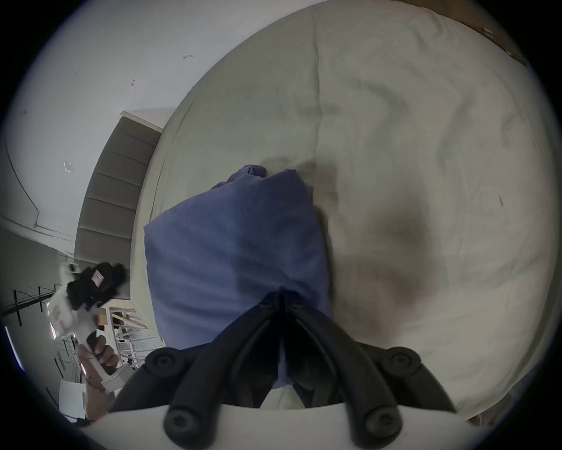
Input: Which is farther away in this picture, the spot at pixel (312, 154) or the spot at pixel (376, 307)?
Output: spot at pixel (312, 154)
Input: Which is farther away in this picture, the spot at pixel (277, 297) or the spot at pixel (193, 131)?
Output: spot at pixel (193, 131)
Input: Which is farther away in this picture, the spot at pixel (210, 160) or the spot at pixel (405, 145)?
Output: spot at pixel (210, 160)
